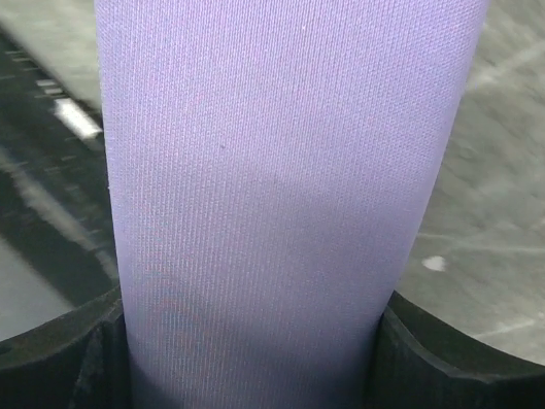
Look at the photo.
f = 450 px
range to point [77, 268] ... 30.3 cm
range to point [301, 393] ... 9.3 cm
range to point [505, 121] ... 20.9 cm
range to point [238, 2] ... 6.7 cm
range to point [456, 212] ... 22.6 cm
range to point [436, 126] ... 7.9 cm
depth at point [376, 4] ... 6.7 cm
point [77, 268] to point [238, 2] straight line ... 27.8 cm
